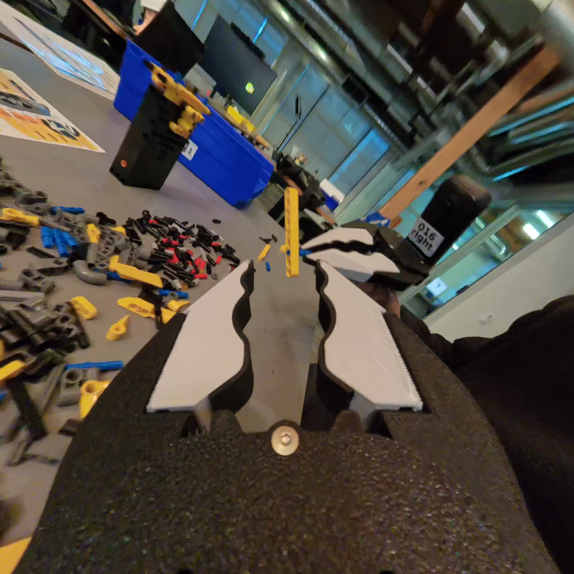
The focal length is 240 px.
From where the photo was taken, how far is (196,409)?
6.2cm

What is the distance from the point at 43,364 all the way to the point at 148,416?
0.09 meters

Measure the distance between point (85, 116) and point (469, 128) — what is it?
309.1cm

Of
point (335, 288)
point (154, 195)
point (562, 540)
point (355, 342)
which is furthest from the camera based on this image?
point (154, 195)

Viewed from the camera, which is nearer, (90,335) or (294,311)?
(90,335)

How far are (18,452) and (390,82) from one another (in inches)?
222.35

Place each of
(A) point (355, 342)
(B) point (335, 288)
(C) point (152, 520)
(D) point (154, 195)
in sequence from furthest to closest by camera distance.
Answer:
(D) point (154, 195) > (B) point (335, 288) > (A) point (355, 342) > (C) point (152, 520)

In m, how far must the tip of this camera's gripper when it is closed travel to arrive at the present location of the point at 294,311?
0.20

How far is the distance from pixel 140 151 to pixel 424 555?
34.1cm

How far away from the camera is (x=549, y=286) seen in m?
2.35

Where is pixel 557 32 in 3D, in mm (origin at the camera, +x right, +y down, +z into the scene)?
(1876, -1768, 1673)

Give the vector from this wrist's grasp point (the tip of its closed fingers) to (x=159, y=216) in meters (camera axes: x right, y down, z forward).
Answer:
(-0.148, -0.067, 0.127)

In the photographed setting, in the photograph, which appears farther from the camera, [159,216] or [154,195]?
[154,195]

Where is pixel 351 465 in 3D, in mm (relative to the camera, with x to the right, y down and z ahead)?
(13, 36, 48)

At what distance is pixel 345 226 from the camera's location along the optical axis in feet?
0.82

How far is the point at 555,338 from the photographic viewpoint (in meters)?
0.23

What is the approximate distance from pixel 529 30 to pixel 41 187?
3.59m

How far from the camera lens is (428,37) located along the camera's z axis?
10.484ft

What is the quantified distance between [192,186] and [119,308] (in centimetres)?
32.5

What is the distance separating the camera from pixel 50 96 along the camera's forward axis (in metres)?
0.30

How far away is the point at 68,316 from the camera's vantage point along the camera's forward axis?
13.3 centimetres

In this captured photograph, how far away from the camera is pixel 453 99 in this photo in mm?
3145

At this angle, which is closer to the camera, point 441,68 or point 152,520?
point 152,520

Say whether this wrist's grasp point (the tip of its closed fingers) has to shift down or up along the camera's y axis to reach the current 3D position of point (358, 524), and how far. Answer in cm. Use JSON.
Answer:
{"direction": "down", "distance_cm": 5.5}

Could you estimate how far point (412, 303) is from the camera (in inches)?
180.04

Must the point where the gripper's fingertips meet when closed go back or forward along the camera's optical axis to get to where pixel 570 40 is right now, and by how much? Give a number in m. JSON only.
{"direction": "forward", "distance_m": 1.511}

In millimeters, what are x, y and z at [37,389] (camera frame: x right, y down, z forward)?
(-112, 46, 108)
